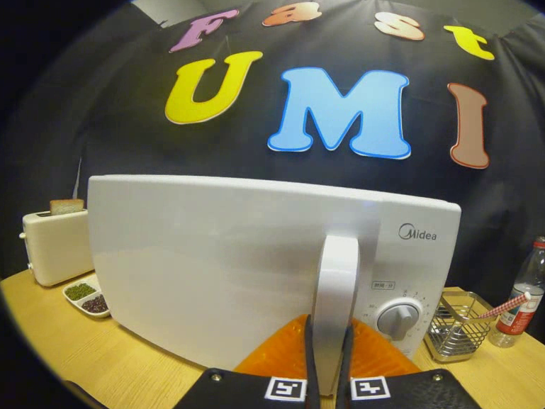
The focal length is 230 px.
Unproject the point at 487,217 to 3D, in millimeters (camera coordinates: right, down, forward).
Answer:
(557, 22, 416)

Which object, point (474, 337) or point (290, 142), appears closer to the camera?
point (474, 337)

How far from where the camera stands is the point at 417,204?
0.432 ft

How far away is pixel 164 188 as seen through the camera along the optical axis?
0.585 feet

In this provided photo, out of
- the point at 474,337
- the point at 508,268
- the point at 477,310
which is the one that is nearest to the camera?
the point at 474,337

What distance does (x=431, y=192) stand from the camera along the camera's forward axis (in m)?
0.47

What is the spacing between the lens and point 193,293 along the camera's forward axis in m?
0.17

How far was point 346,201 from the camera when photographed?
142mm

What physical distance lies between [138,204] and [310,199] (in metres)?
0.15

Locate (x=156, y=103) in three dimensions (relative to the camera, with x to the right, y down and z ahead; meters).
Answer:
(-0.421, -0.397, 0.656)

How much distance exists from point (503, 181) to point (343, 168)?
47.3 cm

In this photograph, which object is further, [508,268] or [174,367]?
[508,268]

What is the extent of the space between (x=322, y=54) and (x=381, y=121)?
312 millimetres

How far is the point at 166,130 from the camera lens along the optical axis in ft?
2.10

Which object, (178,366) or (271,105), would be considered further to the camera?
(271,105)

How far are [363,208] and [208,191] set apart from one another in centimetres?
10.8

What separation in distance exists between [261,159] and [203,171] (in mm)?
168

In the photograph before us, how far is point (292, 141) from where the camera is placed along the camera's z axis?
1.794 ft

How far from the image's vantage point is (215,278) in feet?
0.55

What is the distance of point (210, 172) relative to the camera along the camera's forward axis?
60.1cm

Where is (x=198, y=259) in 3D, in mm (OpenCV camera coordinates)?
(-60, 46, 170)

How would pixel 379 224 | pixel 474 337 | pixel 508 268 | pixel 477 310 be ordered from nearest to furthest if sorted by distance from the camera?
pixel 379 224 → pixel 474 337 → pixel 477 310 → pixel 508 268

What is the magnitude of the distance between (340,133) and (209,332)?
520 millimetres
